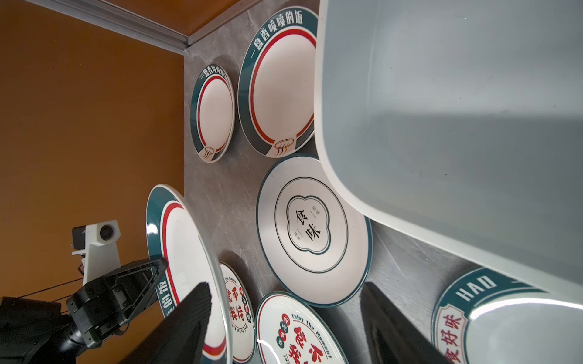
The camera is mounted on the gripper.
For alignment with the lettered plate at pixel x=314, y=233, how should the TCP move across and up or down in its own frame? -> Right: 1.9 in, then down: 4.8 in
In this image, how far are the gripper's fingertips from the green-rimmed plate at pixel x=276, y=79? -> About 12.5 in
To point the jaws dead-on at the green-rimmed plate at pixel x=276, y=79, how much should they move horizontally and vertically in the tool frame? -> Left: 0.4 in, then up: 2.7 in
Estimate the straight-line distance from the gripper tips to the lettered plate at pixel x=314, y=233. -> About 8.6 in
